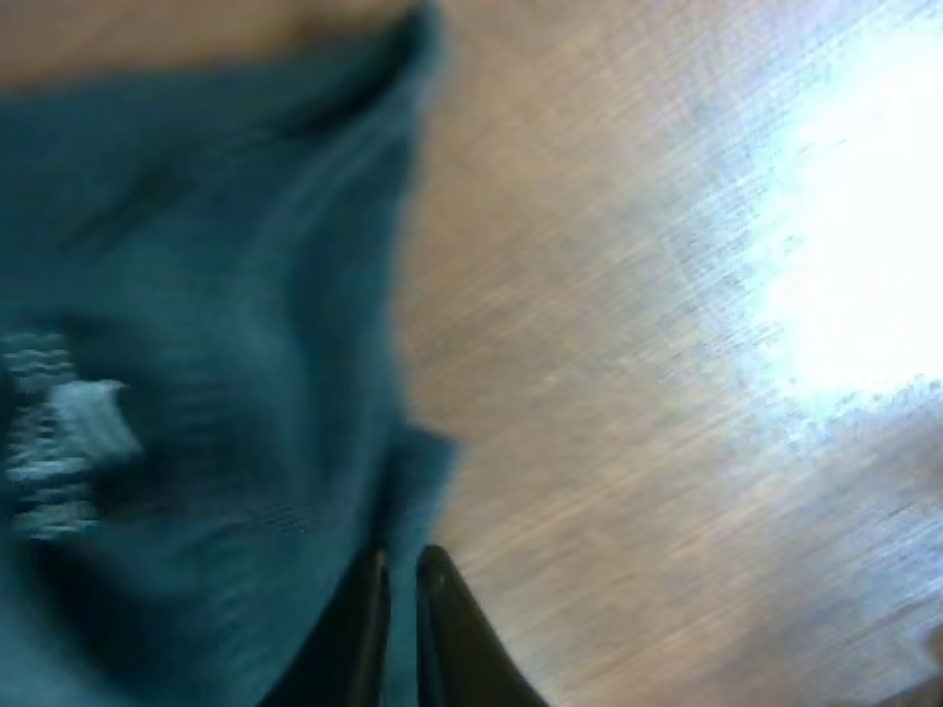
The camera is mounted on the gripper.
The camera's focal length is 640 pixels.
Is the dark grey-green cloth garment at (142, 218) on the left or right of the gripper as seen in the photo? For the dark grey-green cloth garment at (142, 218), it's left.
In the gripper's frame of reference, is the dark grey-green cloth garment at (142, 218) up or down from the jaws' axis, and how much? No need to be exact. The gripper's vertical error to the dark grey-green cloth garment at (142, 218), expressed in its own frame, is 3 cm up.
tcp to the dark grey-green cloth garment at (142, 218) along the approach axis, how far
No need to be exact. About 9 cm.
